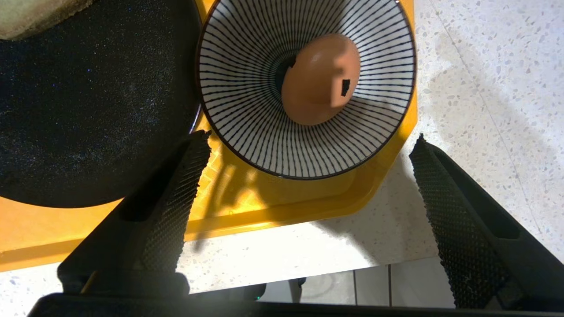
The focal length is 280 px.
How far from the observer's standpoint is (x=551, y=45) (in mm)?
217

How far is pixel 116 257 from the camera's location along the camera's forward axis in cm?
6.6

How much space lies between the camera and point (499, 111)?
22.8 centimetres

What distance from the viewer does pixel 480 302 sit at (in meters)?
0.07

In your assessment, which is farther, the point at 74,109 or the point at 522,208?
the point at 522,208

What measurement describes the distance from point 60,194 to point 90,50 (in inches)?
4.11

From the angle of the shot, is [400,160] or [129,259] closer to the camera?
[129,259]

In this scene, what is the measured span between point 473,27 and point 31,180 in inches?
13.37

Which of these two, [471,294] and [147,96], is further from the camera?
[147,96]

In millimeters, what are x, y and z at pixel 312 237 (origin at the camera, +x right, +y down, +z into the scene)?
(25, 67, 245)

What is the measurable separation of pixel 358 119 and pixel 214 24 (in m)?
0.10

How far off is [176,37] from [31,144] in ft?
0.42

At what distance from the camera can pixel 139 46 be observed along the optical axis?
18.3 centimetres

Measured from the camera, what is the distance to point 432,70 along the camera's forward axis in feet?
0.70

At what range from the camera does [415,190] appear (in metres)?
0.24

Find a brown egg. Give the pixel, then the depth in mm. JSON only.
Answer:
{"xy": [320, 79], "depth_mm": 163}

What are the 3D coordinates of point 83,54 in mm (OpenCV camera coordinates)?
(-130, -69, 183)

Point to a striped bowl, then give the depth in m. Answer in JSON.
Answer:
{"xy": [246, 109], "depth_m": 0.179}

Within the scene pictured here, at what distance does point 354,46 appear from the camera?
16.5 cm
